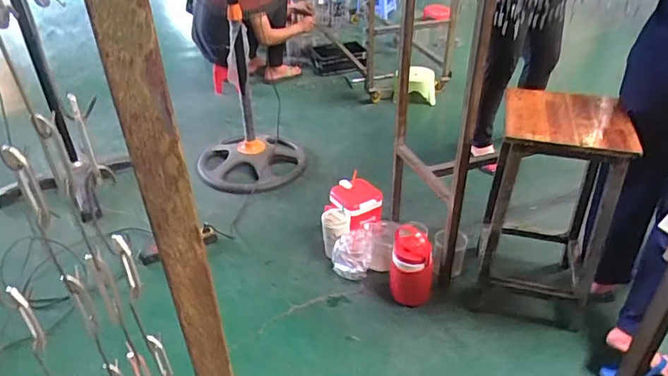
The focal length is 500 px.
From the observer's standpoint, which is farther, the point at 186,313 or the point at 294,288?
the point at 294,288

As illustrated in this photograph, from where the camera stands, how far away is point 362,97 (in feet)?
9.27

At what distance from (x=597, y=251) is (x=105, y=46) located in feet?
4.61

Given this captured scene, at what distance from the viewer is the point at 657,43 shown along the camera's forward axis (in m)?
1.13

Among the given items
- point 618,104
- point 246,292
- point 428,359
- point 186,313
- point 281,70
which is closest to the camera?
point 186,313

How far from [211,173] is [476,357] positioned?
4.343 ft

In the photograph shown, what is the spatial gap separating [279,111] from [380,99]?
650 millimetres

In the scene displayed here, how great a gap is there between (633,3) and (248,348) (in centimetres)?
143.4

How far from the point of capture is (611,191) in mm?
1233

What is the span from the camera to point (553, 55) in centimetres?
217.5

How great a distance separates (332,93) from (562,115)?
1.63 metres

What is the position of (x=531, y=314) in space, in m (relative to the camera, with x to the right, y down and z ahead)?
(0.607, 0.387, 1.533)

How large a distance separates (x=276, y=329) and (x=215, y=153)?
42.14 inches

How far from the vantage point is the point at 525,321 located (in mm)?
1523

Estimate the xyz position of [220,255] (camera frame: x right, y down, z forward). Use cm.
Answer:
(-40.5, 24.1, 178.2)

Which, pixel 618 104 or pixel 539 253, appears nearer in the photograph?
pixel 618 104

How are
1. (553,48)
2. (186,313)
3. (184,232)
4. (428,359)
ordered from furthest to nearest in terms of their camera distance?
(553,48), (428,359), (186,313), (184,232)

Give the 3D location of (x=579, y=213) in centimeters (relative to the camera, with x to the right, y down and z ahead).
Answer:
(73.3, 7.5, 149.0)

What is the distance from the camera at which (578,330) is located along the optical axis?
141.0 cm

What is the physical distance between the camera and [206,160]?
91.11 inches

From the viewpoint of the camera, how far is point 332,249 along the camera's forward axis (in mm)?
1620

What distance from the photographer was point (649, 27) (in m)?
1.14

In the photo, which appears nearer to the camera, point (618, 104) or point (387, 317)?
point (618, 104)
